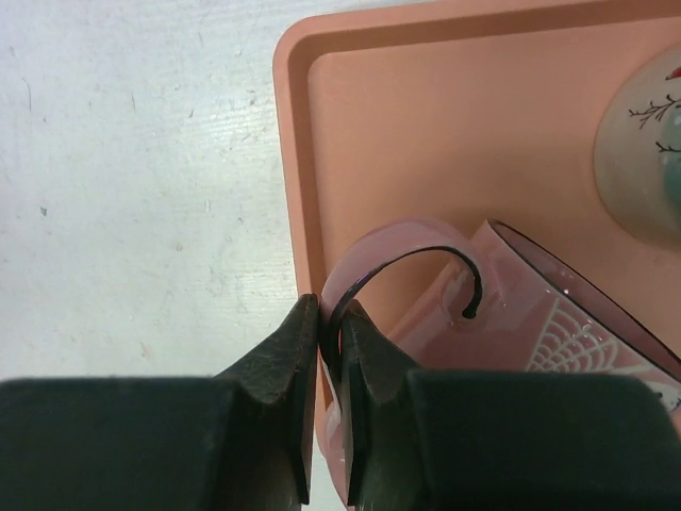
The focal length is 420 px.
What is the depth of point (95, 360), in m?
0.28
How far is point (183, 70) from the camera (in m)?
0.23
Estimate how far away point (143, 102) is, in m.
0.23
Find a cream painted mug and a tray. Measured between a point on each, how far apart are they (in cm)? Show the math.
Cream painted mug: pixel (644, 149), depth ≈ 15.1 cm
Tray: pixel (293, 160), depth ≈ 19.1 cm
Difference across the image ≈ 13.2 cm
Depth difference = 19.1 - 15.1 = 4.0 cm
Total distance = sqrt(difference across the image^2 + depth difference^2) = sqrt(13.2^2 + 4.0^2) = 13.8 cm
